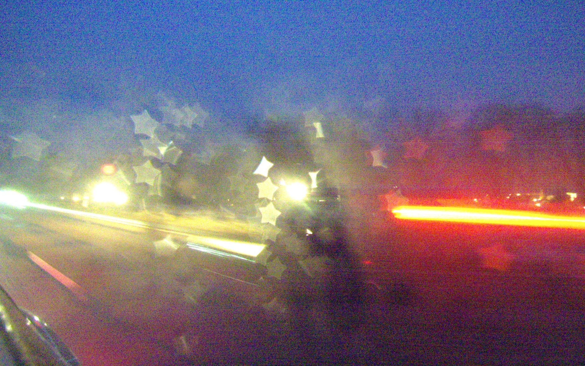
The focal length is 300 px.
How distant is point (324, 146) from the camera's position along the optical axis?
61002 mm

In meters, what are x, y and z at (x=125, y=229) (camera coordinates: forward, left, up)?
(10.88, 5.83, -1.64)

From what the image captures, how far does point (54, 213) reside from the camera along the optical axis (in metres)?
18.4

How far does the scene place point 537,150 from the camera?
4271 cm

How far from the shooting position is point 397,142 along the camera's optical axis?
188 ft

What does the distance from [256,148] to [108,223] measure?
48128 mm

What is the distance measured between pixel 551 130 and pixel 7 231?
58797 millimetres

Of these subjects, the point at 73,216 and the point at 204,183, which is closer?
the point at 73,216

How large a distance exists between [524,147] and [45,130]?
173 feet

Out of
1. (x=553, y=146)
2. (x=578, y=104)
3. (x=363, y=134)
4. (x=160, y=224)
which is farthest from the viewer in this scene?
(x=363, y=134)

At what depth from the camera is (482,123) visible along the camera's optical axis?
5541cm

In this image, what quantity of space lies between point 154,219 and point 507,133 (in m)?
50.3

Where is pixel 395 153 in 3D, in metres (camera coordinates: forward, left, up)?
(57.49, -20.36, 5.29)

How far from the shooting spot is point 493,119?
45753 mm

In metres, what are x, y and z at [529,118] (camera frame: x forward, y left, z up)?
(45.98, -36.49, 9.37)

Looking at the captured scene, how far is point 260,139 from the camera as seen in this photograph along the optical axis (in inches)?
2328

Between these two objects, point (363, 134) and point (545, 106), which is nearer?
point (545, 106)

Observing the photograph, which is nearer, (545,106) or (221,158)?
(545,106)

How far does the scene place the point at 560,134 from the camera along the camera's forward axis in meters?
49.9

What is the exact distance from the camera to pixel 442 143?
57.9 m

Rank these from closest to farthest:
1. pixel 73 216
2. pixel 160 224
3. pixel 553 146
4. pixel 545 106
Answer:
pixel 160 224
pixel 73 216
pixel 545 106
pixel 553 146

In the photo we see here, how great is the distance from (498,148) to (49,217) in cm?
5249

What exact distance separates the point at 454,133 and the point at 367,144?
2002 centimetres
